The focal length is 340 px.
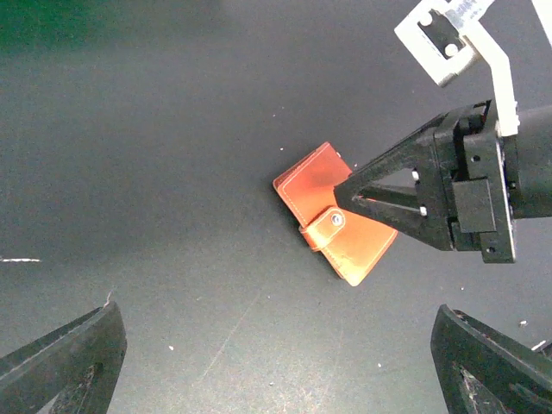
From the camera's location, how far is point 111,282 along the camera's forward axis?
8.56 inches

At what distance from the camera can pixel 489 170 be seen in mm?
144

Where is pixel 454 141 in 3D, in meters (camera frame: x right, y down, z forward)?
(0.087, -0.033, 0.164)

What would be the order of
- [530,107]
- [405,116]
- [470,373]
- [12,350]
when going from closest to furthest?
1. [470,373]
2. [12,350]
3. [405,116]
4. [530,107]

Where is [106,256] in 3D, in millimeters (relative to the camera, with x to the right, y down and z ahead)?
(-111, 31, 220)

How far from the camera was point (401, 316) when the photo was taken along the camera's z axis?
1.005 feet

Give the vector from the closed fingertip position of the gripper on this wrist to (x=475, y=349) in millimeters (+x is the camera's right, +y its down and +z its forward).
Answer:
(43, -2, -21)

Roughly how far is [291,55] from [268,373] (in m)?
0.280

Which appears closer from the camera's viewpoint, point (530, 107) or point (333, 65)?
point (333, 65)

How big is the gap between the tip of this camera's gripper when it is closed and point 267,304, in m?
0.166

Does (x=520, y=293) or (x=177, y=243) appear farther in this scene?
(x=520, y=293)

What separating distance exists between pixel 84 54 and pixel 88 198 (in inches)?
4.28

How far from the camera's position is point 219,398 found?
0.228m

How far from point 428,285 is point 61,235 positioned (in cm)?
31.2

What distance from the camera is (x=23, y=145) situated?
0.215m

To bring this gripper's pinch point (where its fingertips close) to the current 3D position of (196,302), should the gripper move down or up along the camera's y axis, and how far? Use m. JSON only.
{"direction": "down", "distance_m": 0.032}

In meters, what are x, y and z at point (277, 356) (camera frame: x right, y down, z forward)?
(0.000, 0.109, 0.251)

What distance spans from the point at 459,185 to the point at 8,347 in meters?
0.254

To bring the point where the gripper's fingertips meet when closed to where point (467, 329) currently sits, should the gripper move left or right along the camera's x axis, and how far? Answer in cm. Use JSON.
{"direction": "right", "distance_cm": 4.4}

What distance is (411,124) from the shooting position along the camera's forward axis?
0.373m

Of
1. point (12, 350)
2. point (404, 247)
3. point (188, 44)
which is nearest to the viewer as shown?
point (12, 350)

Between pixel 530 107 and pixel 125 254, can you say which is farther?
pixel 530 107

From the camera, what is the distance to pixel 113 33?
25.7cm

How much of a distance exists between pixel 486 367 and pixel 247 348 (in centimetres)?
19.6

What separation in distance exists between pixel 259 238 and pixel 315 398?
128 mm

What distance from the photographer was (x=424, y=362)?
305 mm

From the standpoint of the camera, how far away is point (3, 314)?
0.626 ft
